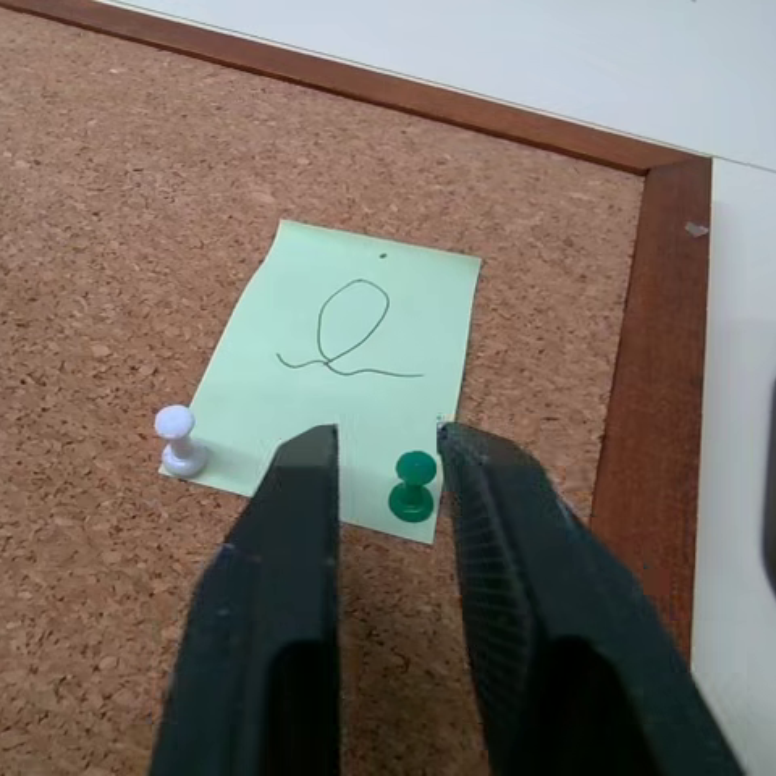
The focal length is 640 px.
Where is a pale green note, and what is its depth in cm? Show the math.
Position in the image: (285, 375)
Edges: (214, 353), (456, 401)
Span in pixels = √((456 − 214)² + (401 − 353)²) = 247 px
Actual span ≈ 5.0 cm
Distance = focal length × actual span / span in pixels = 640 × 5.0 / 247 = 13.0 cm
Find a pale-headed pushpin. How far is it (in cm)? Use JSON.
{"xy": [183, 456], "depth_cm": 11.1}
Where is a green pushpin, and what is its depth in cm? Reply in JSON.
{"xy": [409, 501], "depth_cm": 11.2}
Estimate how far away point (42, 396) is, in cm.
12.3
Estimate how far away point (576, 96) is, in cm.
23.9
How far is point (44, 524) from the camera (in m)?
0.107
